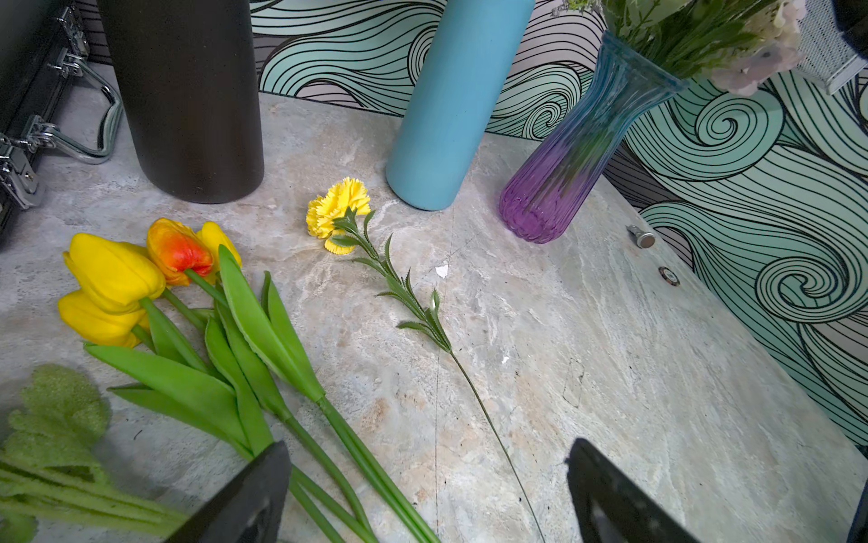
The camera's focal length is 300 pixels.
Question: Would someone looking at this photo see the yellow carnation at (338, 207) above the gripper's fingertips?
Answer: yes

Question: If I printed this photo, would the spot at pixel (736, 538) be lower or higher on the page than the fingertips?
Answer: lower

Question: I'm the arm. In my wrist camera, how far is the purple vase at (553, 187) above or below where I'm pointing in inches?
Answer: up 0.3

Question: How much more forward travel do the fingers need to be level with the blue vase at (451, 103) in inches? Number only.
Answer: 11.3

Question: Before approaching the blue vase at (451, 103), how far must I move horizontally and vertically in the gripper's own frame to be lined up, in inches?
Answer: right 0.9 and up 3.8

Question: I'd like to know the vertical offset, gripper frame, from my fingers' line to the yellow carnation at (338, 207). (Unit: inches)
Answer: up 0.4

